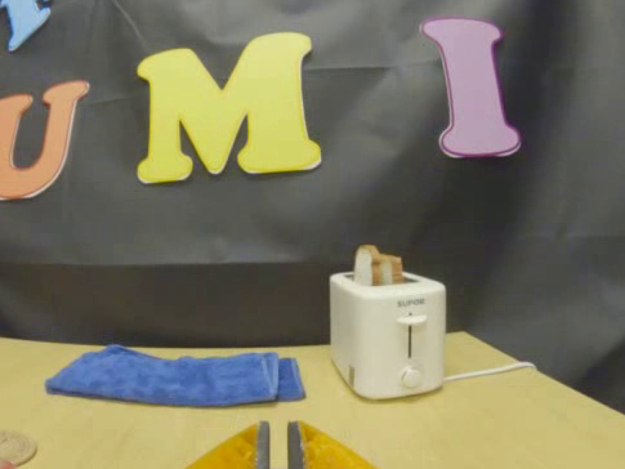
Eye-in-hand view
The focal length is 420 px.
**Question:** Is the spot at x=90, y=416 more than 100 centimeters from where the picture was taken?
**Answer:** No.

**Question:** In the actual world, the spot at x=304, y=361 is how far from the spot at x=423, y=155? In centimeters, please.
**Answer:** 44.0 centimeters.

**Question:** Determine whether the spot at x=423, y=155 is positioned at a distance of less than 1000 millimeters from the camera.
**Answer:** Yes.

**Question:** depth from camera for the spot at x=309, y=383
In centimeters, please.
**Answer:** 56.3 centimeters.

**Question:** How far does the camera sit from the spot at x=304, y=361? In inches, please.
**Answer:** 26.3 inches.

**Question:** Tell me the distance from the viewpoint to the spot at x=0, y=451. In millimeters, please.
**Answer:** 291 millimeters.

